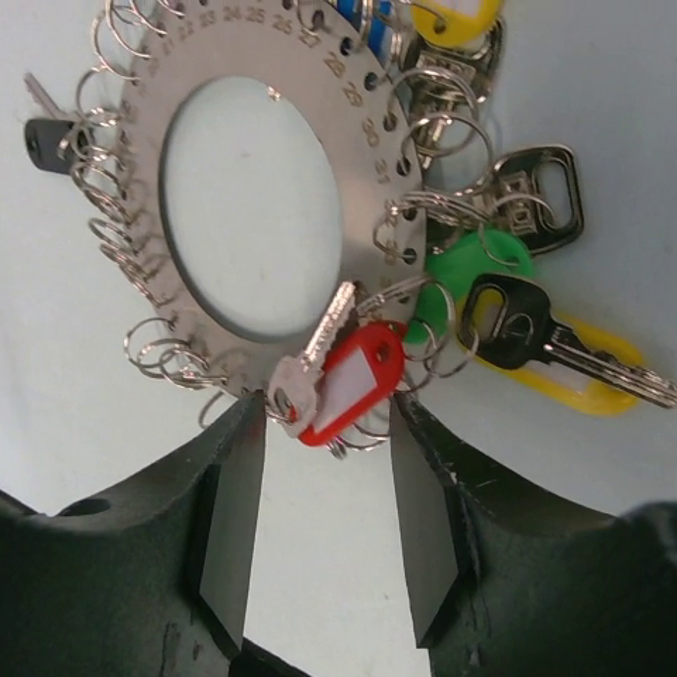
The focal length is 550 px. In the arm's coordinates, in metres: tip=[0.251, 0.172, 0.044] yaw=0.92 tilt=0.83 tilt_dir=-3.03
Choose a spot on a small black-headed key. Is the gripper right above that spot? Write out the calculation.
Small black-headed key: pixel (525, 334)
Spot straight below the gripper: (356, 387)
Offset right in the picture ~ 0.043 m
Offset up in the picture ~ 0.021 m
Picture right, in the arm's axes = (cos(yaw), sin(yaw)) = (cos(0.92), sin(0.92)) = (0.606, 0.796)
Picture up, in the arm's axes = (-sin(yaw), cos(yaw)) = (-0.796, 0.606)
Move = offset right * picture right + offset up * picture up = 0.043 * (0.606, 0.796) + 0.021 * (-0.796, 0.606) = (0.009, 0.047) m
New position = tip + move = (0.251, 0.172) + (0.009, 0.047) = (0.260, 0.219) m
Distance to move = sqrt(0.009**2 + 0.047**2) = 0.048 m
Lined up (within 0.02 m)? 0.048 >= 0.02, so no
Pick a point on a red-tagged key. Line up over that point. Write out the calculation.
Red-tagged key: pixel (364, 370)
Spot straight below the gripper: (356, 387)
Offset right in the picture ~ 0.002 m
Offset up in the picture ~ 0.007 m
Picture right, in the arm's axes = (cos(yaw), sin(yaw)) = (cos(0.92), sin(0.92)) = (0.606, 0.796)
Picture up, in the arm's axes = (-sin(yaw), cos(yaw)) = (-0.796, 0.606)
Move = offset right * picture right + offset up * picture up = 0.002 * (0.606, 0.796) + 0.007 * (-0.796, 0.606) = (-0.004, 0.006) m
New position = tip + move = (0.251, 0.172) + (-0.004, 0.006) = (0.247, 0.178) m
Distance to move = sqrt((-0.004)**2 + 0.006**2) = 0.007 m
Lined up to begin with (within 0.02 m)? 0.007 < 0.02, so yes
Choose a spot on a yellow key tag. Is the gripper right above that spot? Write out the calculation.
Yellow key tag: pixel (464, 20)
Spot straight below the gripper: (356, 387)
Offset right in the picture ~ 0.021 m
Offset up in the picture ~ 0.094 m
Picture right, in the arm's axes = (cos(yaw), sin(yaw)) = (cos(0.92), sin(0.92)) = (0.606, 0.796)
Picture up, in the arm's axes = (-sin(yaw), cos(yaw)) = (-0.796, 0.606)
Move = offset right * picture right + offset up * picture up = 0.021 * (0.606, 0.796) + 0.094 * (-0.796, 0.606) = (-0.062, 0.074) m
New position = tip + move = (0.251, 0.172) + (-0.062, 0.074) = (0.189, 0.246) m
Distance to move = sqrt((-0.062)**2 + 0.074**2) = 0.097 m
Lined up (within 0.02 m)? 0.097 >= 0.02, so no
